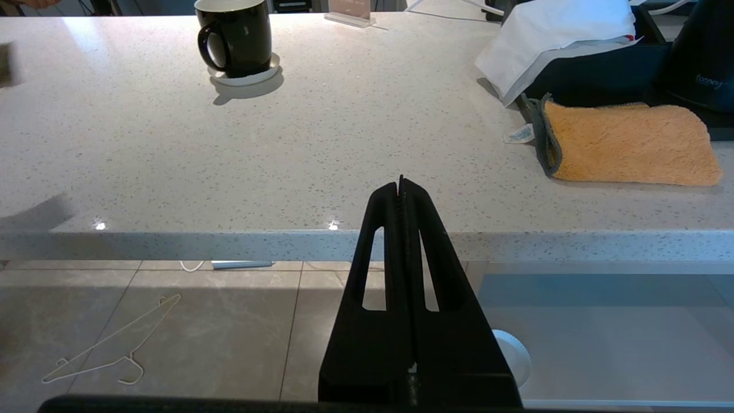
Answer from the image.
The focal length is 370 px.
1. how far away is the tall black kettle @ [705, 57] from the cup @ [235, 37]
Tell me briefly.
535 mm or so.
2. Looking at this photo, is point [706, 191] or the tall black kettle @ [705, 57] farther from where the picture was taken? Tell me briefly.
My answer is the tall black kettle @ [705, 57].
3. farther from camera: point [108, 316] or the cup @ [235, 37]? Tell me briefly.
Point [108, 316], I'd say.
